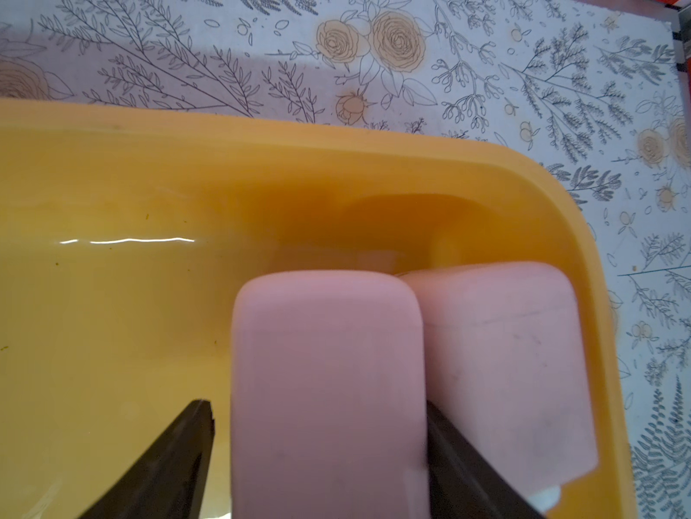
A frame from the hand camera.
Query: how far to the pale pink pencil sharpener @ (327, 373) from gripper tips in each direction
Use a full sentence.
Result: 0.005 m to the right, 0.029 m up and 0.008 m back to get there.
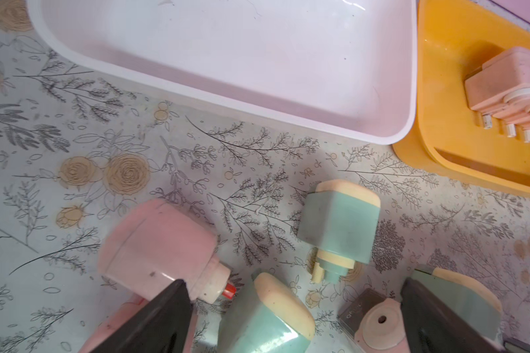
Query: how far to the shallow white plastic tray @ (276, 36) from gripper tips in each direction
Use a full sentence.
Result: 0.028 m to the left, 0.092 m up and 0.273 m forward to get there.
